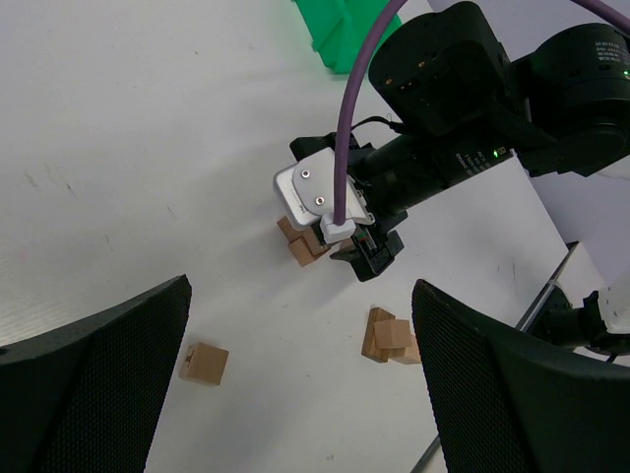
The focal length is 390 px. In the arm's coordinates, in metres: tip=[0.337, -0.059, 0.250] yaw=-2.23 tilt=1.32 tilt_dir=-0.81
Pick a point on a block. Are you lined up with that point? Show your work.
Block: pixel (204, 364)
Spot straight below the gripper: (169, 349)
Offset right in the picture ~ 0.026 m
Offset up in the picture ~ -0.013 m
Picture right, in the arm's axes = (cos(yaw), sin(yaw)) = (cos(-2.23), sin(-2.23)) = (-0.612, -0.790)
Picture up, in the arm's axes = (-sin(yaw), cos(yaw)) = (0.790, -0.612)
Move = offset right * picture right + offset up * picture up = 0.026 * (-0.612, -0.790) + (-0.013) * (0.790, -0.612) = (-0.026, -0.013) m
New position = tip + move = (0.337, -0.059) + (-0.026, -0.013) = (0.311, -0.072) m
Length of the move = sqrt((-0.026)**2 + (-0.013)**2) = 0.029 m
Lined up (within 0.02 m)? 0.029 >= 0.02, so no
